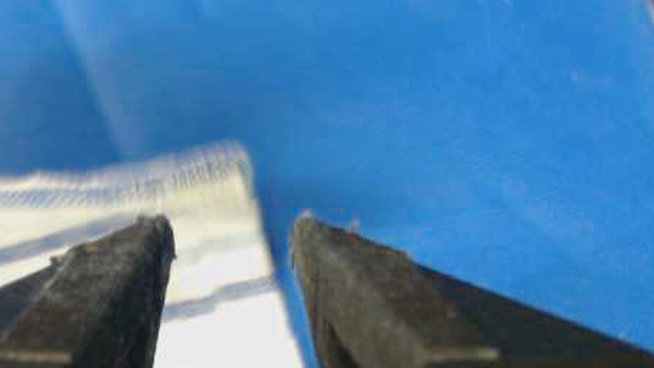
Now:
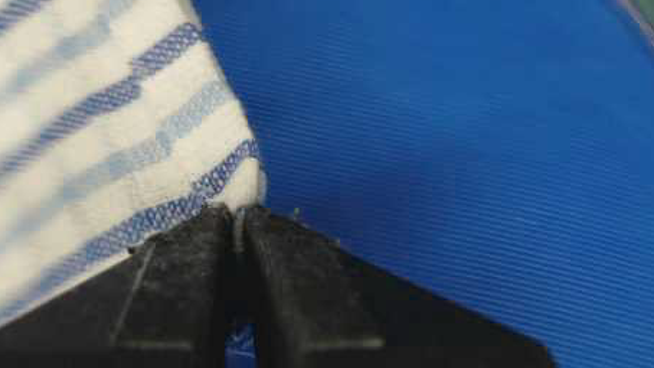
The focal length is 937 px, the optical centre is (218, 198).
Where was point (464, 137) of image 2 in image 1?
[571, 248]
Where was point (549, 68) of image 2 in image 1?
[647, 195]
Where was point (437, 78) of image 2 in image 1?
[553, 193]
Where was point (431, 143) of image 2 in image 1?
[543, 250]
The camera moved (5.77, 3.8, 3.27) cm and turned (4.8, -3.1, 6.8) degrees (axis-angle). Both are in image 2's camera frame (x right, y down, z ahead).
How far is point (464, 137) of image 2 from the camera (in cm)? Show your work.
Match in image 1: (571, 248)
Lens distortion: small
With the camera's turn undone = (571, 248) rotated by (-4.8, 3.1, -6.8) degrees = (641, 282)
Parallax in x = 641 - 464 = 177 px
Pixels from centre = 641 - 218 = 423 px
Depth = (focal length * move right - pixels from centre * move ahead) / parallax = (937 * 5.77 - 423 * 3.27) / 177 = (5406.49 - 1383.21) / 177 = 4023.28 / 177 = 22.7 cm
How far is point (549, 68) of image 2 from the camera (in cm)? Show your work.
Match in image 1: (647, 195)
Lens distortion: small
With the camera's turn undone = (647, 195) rotated by (-4.8, 3.1, -6.8) degrees = (712, 219)
Parallax in x = 712 - 549 = 163 px
Pixels from centre = 712 - 218 = 494 px
Depth = (focal length * move right - pixels from centre * move ahead) / parallax = (937 * 5.77 - 494 * 3.27) / 163 = (5406.49 - 1615.38) / 163 = 3791.11 / 163 = 23.3 cm
